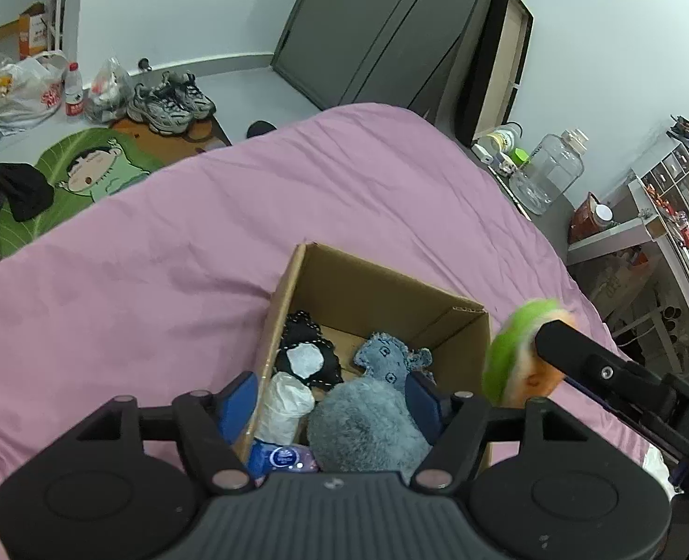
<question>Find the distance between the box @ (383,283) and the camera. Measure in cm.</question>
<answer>about 25.3 cm</answer>
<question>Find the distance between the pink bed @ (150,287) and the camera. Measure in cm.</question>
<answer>about 25.6 cm</answer>
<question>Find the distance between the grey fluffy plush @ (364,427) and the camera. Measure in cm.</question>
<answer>about 19.0 cm</answer>
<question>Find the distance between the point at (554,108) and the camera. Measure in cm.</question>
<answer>about 82.6 cm</answer>
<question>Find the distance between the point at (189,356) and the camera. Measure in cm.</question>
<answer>about 24.3 cm</answer>
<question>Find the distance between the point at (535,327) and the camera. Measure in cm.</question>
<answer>about 13.6 cm</answer>
